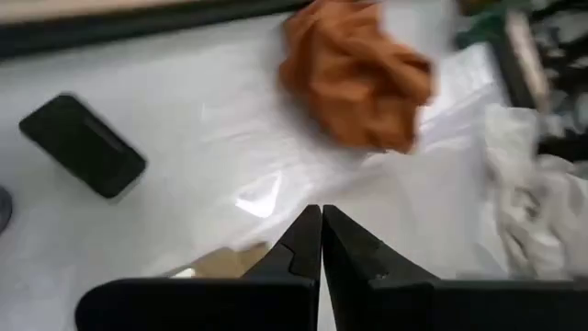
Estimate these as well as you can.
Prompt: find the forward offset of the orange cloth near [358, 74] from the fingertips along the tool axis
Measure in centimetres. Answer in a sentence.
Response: Along where the gripper points, the separation between its tips and the orange cloth near [358, 74] is 21.4 cm.

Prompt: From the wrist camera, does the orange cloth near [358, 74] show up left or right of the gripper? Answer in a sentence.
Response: For alignment with the orange cloth near [358, 74], the direction of travel is right.

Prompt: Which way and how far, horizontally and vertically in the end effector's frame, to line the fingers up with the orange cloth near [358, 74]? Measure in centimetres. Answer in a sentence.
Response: In the gripper's own frame, pointing the fingers straight at the orange cloth near [358, 74] calls for a shift of 5.2 cm to the right and 4.1 cm up.

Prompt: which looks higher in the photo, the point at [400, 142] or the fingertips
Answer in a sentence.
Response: In the photo, the point at [400, 142] appears higher than the fingertips.

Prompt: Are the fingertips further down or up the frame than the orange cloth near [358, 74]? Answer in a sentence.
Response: In the frame, the fingertips appear further down.

